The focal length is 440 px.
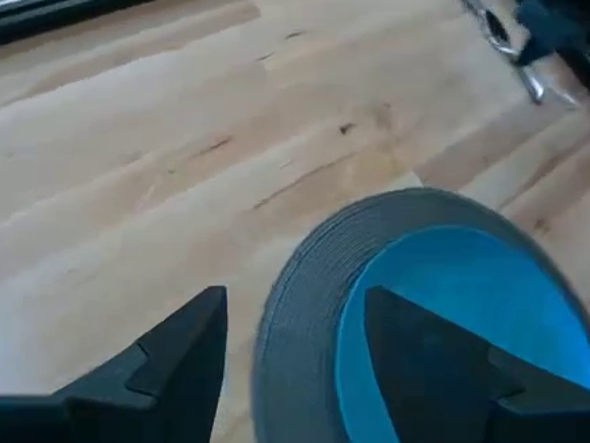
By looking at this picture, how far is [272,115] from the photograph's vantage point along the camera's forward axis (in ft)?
1.417

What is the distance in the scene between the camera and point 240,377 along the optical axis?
33.9 cm

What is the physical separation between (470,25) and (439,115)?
167 mm

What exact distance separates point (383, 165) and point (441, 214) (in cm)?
7.8

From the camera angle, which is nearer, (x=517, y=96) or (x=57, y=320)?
(x=57, y=320)

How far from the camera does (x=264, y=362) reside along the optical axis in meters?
0.349

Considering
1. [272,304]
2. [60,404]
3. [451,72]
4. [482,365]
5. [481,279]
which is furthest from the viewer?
[451,72]

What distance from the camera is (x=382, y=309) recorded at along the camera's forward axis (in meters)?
0.094

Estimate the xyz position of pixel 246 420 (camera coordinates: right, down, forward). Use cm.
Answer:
(-3.7, 15.3, 32.9)

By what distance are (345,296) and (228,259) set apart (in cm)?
10.9

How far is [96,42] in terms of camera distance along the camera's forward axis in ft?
1.280

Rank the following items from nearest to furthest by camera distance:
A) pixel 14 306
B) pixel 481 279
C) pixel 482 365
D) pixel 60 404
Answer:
pixel 60 404 → pixel 482 365 → pixel 14 306 → pixel 481 279

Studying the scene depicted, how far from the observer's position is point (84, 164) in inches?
13.74

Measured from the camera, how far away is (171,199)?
1.202ft

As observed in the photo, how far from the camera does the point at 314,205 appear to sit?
1.363 feet

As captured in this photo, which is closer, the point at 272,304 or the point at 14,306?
the point at 14,306

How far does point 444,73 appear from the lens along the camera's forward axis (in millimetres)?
542

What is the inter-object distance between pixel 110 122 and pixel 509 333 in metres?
0.422

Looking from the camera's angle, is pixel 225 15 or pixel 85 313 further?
pixel 225 15

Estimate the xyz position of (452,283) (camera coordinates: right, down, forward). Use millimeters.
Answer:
(151, 60, 437)

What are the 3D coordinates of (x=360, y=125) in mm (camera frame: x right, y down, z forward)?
(67, -100, 468)

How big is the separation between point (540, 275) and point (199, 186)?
1.143ft

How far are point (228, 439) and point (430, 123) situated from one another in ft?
1.263
